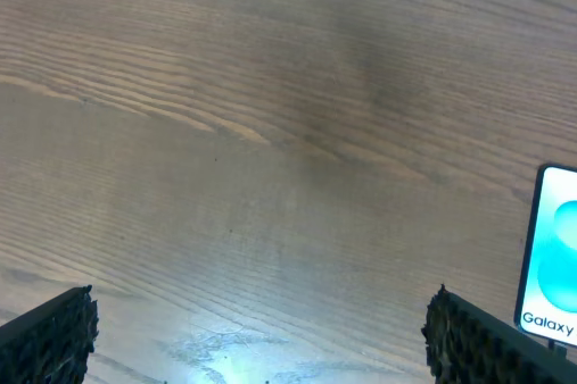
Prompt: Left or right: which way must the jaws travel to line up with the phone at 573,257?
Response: right

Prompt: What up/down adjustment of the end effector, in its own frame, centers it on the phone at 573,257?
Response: 13.7 centimetres down

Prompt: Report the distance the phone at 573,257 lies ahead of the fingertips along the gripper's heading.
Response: 19.7 centimetres

